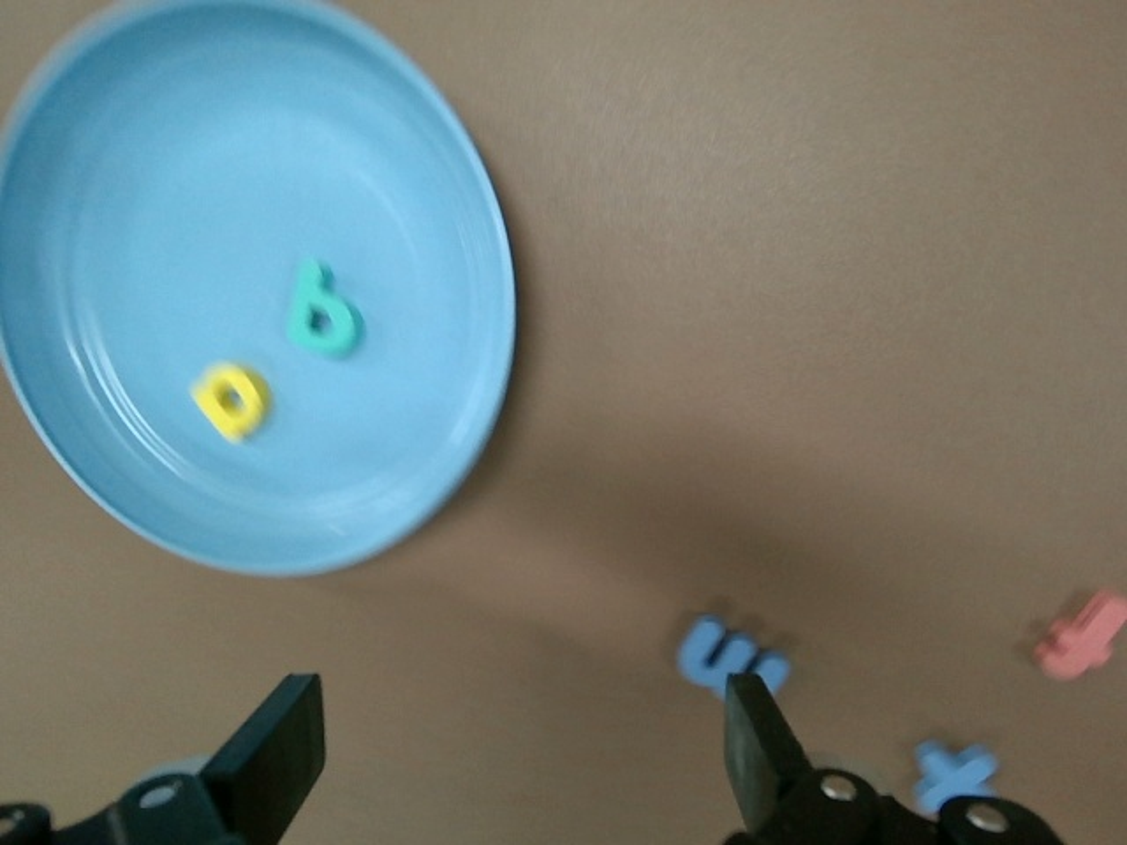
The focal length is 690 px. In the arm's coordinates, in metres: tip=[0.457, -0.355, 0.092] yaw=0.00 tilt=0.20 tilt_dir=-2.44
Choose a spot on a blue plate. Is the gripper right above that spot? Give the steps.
Blue plate: at (205, 148)
Spot straight below the gripper: (582, 539)
Error right in the image ~ -0.138 m
Error up in the image ~ 0.146 m
Image right, in the arm's axes = (cos(yaw), sin(yaw)) = (cos(0.00), sin(0.00)) = (1.000, 0.000)
Image up, in the arm's axes = (-sin(yaw), cos(yaw)) = (0.000, 1.000)
Move = error right * image right + error up * image up = -0.138 * (1.000, 0.000) + 0.146 * (0.000, 1.000) = (-0.138, 0.146) m
Goal = tip + move = (0.457, -0.355) + (-0.138, 0.146) = (0.319, -0.209) m
Distance to move = sqrt((-0.138)**2 + 0.146**2) = 0.201 m
Lined up (within 0.02 m)? 0.201 >= 0.02, so no
